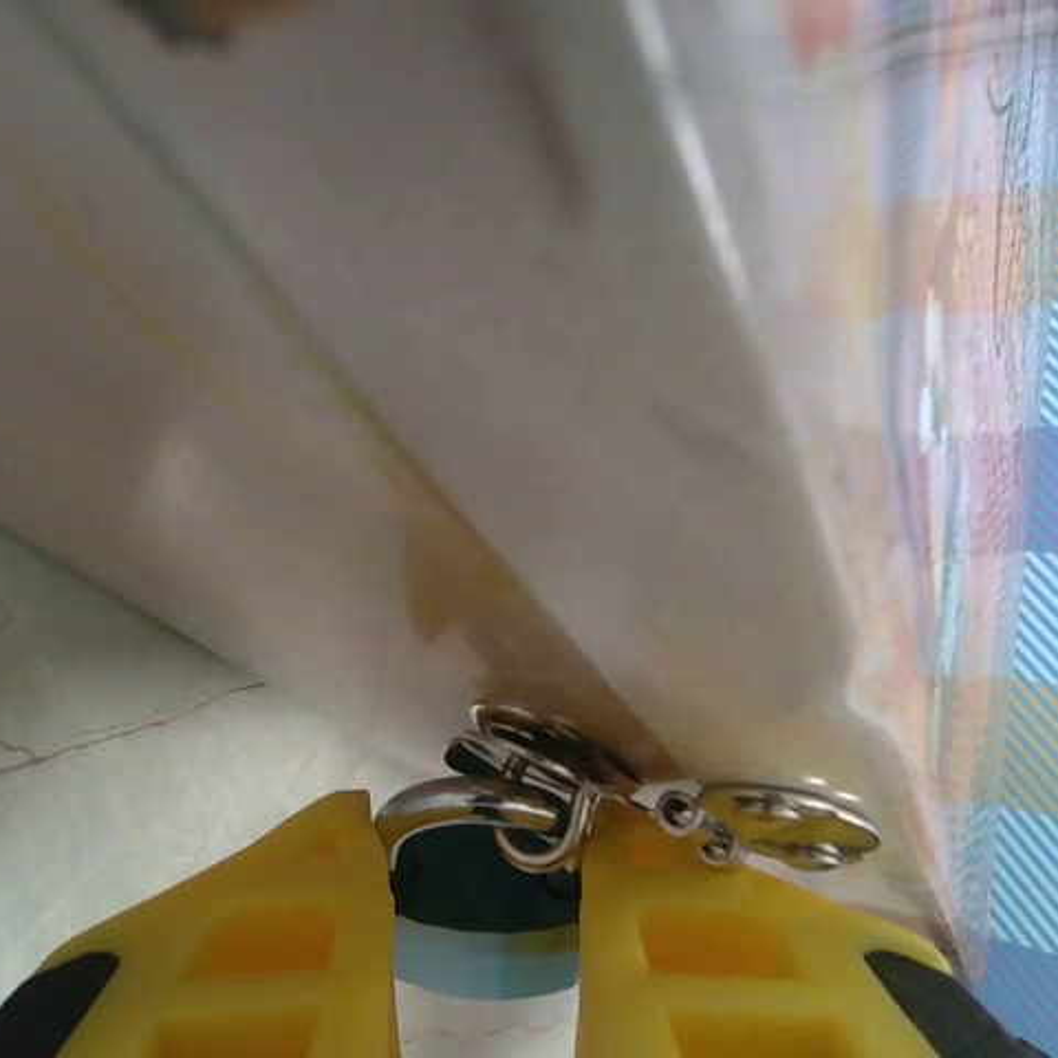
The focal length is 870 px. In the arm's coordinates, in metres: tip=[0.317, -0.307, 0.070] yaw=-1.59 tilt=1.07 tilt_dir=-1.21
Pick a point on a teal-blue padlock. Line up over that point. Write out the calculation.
Teal-blue padlock: pixel (479, 946)
Spot straight below the gripper: (488, 859)
Offset right in the picture ~ -0.005 m
Offset up in the picture ~ -0.007 m
Picture right, in the arm's axes = (cos(yaw), sin(yaw)) = (cos(-1.59), sin(-1.59)) = (-0.019, -1.000)
Picture up, in the arm's axes = (-sin(yaw), cos(yaw)) = (1.000, -0.019)
Move = offset right * picture right + offset up * picture up = -0.005 * (-0.019, -1.000) + (-0.007) * (1.000, -0.019) = (-0.007, 0.005) m
New position = tip + move = (0.317, -0.307) + (-0.007, 0.005) = (0.310, -0.302) m
Length of the move = sqrt((-0.007)**2 + 0.005**2) = 0.009 m
Lined up before the move (within 0.02 m)? 0.009 < 0.02, so yes
